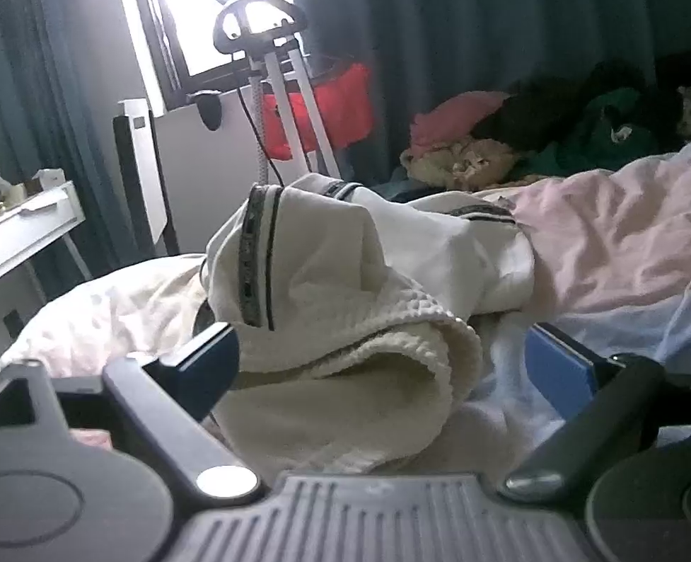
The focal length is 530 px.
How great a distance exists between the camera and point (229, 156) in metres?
1.851

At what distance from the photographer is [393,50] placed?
5.174 ft

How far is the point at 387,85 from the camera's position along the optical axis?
5.323 feet

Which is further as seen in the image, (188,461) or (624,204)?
(624,204)

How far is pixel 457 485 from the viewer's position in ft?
0.194

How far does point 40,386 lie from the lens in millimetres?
78

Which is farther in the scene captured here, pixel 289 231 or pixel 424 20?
pixel 424 20

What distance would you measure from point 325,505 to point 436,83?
5.576 feet

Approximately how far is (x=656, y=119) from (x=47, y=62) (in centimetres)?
222.1

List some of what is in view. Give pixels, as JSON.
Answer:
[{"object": "thick ribbed hem", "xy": [403, 340]}]

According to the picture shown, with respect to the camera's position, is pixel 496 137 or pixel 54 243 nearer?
pixel 496 137

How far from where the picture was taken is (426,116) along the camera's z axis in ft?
4.979

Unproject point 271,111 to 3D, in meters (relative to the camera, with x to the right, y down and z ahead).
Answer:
(-0.192, -0.423, 1.270)

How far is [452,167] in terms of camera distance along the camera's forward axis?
1.375 m

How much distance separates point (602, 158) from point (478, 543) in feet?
4.182

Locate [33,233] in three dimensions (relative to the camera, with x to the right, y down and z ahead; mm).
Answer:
(-1095, -131, 1606)

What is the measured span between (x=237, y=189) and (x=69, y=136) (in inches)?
30.57

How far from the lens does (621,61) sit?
1431mm
